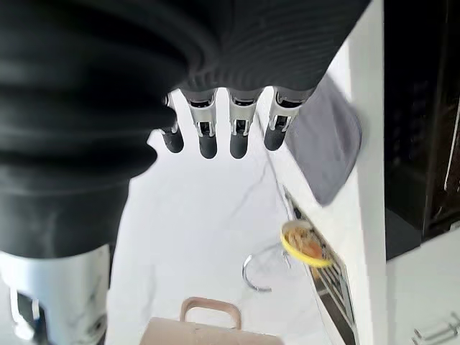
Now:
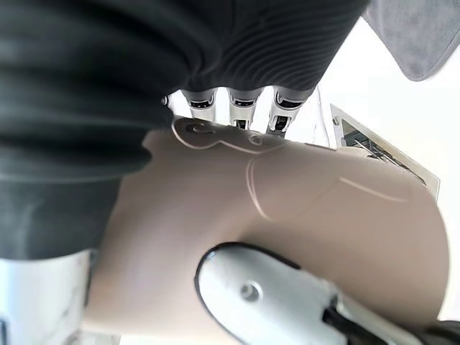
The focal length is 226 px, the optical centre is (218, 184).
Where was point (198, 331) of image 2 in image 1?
out of view
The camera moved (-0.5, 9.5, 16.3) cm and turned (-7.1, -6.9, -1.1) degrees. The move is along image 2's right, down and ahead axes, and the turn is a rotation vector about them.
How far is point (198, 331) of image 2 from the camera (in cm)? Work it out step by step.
In image 1: out of view, so can't triangulate
Depth by eye ≈ 8.2 cm
